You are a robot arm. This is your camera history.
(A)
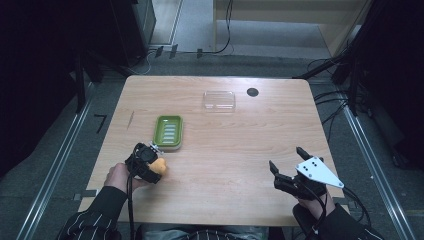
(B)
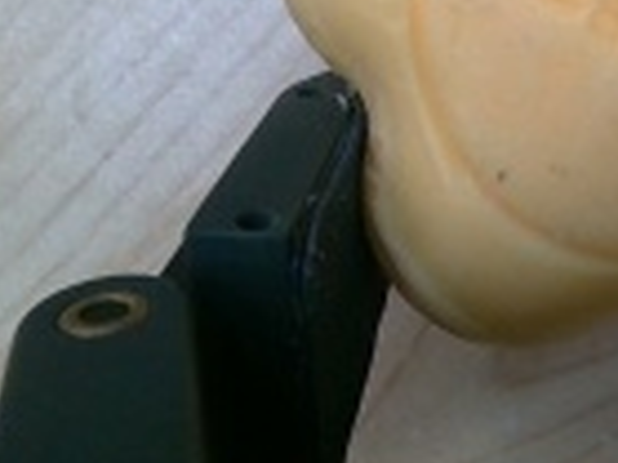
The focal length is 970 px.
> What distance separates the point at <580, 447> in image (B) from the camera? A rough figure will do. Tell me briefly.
Roughly 13 centimeters from the viewpoint.
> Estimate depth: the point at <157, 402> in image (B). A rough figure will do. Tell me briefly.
Close to 6 centimeters.
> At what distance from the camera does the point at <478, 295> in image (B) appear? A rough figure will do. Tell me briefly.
Roughly 7 centimeters from the viewpoint.
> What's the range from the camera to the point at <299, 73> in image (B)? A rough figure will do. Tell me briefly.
Maybe 13 centimeters.
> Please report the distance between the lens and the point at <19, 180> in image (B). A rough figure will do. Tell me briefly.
Depth: 14 centimeters.
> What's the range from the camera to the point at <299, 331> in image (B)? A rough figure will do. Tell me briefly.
About 7 centimeters from the camera.
